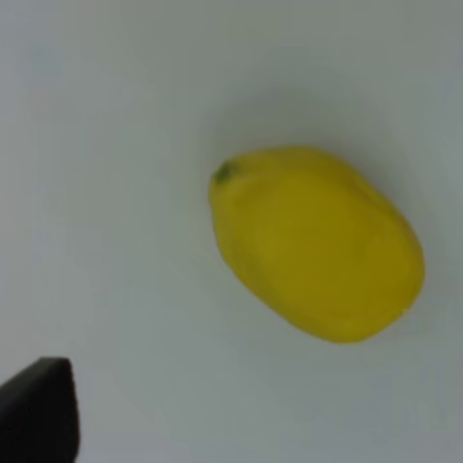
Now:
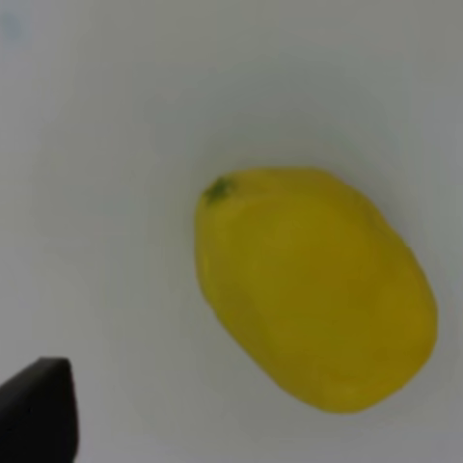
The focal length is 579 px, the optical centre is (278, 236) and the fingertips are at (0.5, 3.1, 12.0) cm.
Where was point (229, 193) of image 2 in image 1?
[233, 175]
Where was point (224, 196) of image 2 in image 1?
[229, 178]
